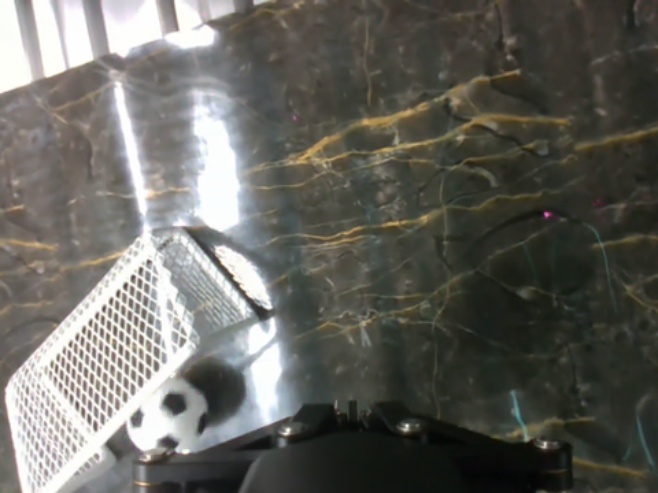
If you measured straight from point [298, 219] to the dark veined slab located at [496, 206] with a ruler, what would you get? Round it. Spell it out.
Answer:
Nine centimetres.
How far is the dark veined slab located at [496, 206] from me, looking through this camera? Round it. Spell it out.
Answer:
Twenty-six centimetres.
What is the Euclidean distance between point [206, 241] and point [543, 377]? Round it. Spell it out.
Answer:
Seventeen centimetres.
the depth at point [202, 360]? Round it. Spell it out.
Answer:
Thirty-one centimetres.
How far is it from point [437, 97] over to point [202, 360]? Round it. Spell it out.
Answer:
Seventeen centimetres.
